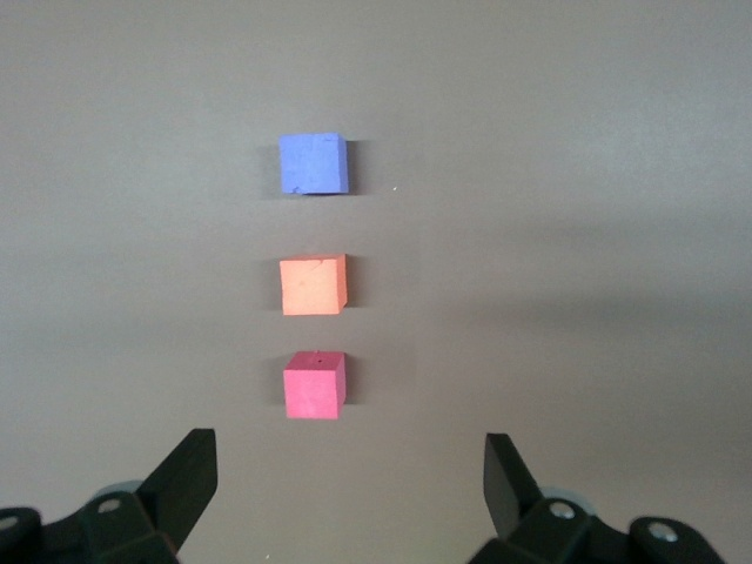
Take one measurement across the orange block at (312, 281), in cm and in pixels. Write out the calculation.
True size ~ 6.4 cm
Edges: (312, 255), (314, 313)
Apparent size = sqrt((314 - 312)**2 + (313 - 255)**2) = 58 px
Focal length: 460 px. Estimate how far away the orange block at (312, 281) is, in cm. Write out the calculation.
Depth = focal length * true size / apparent size = 460 * 6.4 / 58 = 50.8 cm
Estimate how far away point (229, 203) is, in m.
0.536
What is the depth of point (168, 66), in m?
0.509
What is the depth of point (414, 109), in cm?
49.8
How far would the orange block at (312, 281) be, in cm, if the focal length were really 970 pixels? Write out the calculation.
Depth = focal length * true size / apparent size = 970 * 6.4 / 58 = 107.0 cm
